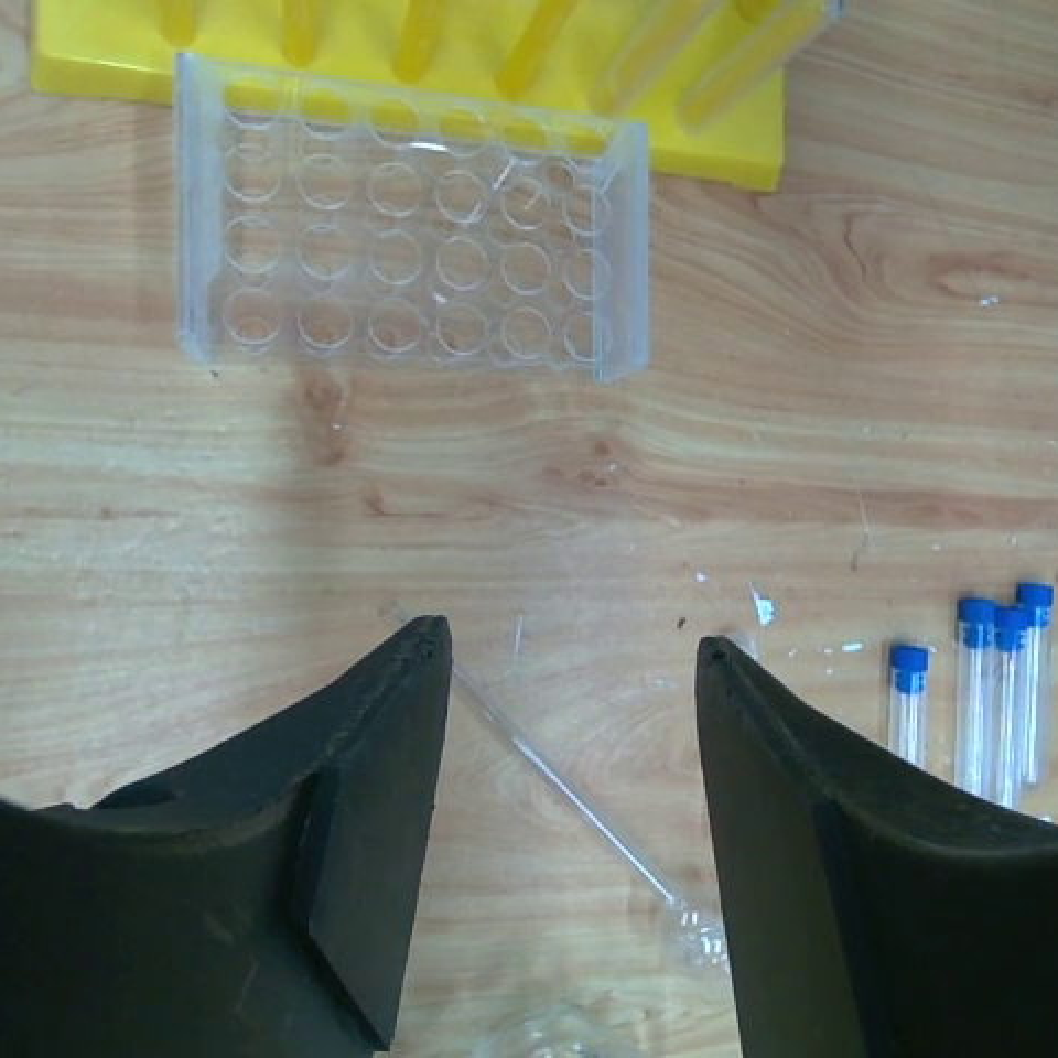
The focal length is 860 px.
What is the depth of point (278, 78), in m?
0.24
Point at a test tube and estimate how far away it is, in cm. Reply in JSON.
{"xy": [1037, 596], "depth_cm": 34.6}
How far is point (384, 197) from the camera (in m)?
0.27
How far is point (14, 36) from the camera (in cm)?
23.8
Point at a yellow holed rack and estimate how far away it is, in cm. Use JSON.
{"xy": [583, 56], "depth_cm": 27.6}
